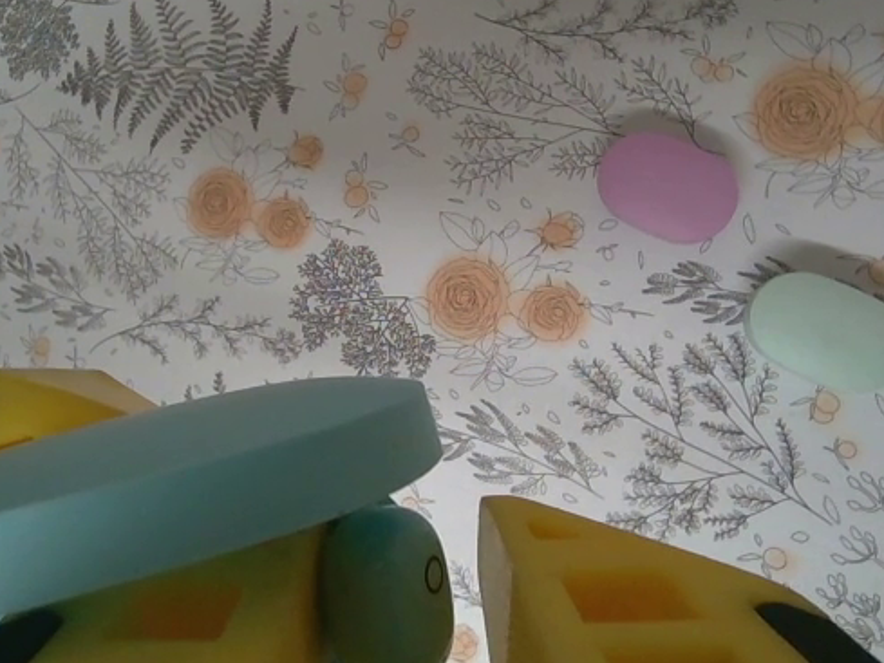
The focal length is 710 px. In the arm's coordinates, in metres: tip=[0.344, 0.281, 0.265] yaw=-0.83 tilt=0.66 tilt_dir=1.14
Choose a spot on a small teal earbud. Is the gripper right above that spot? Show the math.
Small teal earbud: at (385, 597)
Spot straight below the gripper: (402, 530)
Gap right in the image ≈ 0.002 m
Gap up in the image ≈ -0.005 m
Image right, in the arm's axes = (cos(yaw), sin(yaw)) = (cos(-0.83), sin(-0.83)) = (0.675, -0.738)
Image up, in the arm's axes = (-sin(yaw), cos(yaw)) = (0.738, 0.675)
Move = gap right · image right + gap up · image up = 0.002 · (0.675, -0.738) + (-0.005) · (0.738, 0.675) = (-0.002, -0.005) m
New position = tip + move = (0.344, 0.281) + (-0.002, -0.005) = (0.342, 0.276) m
Length of the move = √((-0.002)² + (-0.005)²) = 0.005 m
Lined up (within 0.02 m)? 0.005 < 0.02, so yes
